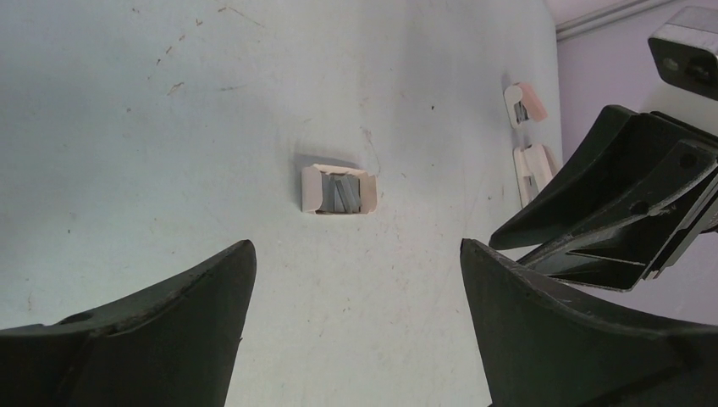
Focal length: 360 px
Looking at the small open card tray at <310, 188> and the pale worktop at <151, 118>, the one further back is the small open card tray.
Relative to the camera, pixel <532, 214> sits at a depth of 25.0 cm.
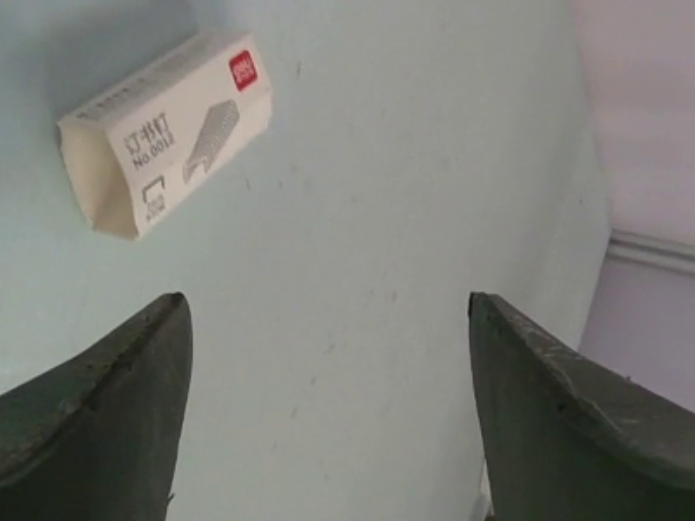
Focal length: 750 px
Looking at pixel <350, 143> and pixel <572, 79>, the one further back is pixel <572, 79>.
Relative to the camera, the white box at <167, 132> sits at a depth of 16.5 cm.
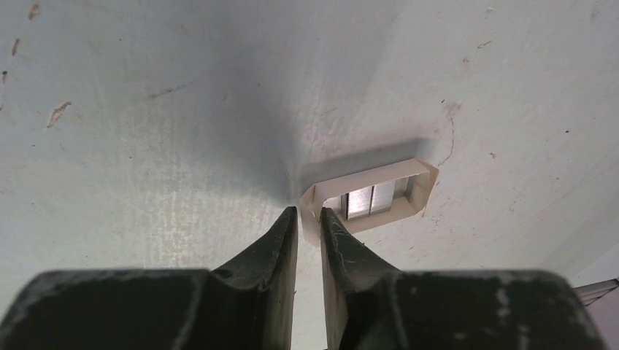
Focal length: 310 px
Looking at the small box at <427, 191> and pixel <533, 233>, the one further back is pixel <533, 233>.
Relative to the camera, pixel <245, 290> sits at a depth of 4.2 cm.
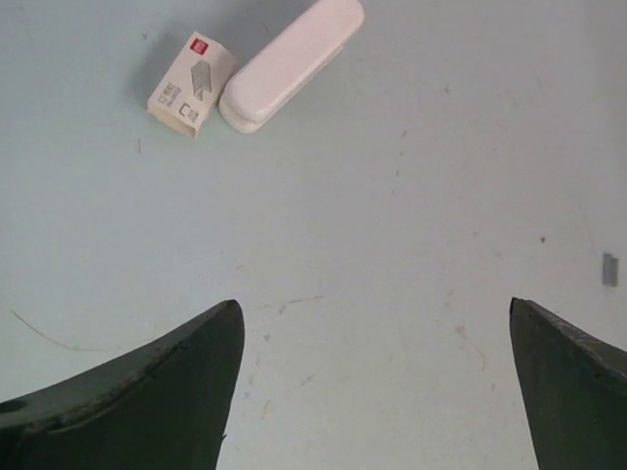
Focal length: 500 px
Looking at pixel <277, 52> and pixel <142, 385>, the one further back is pixel <277, 52>.
Relative to the camera, the white stapler at <292, 58> sits at a depth of 30.0 cm.
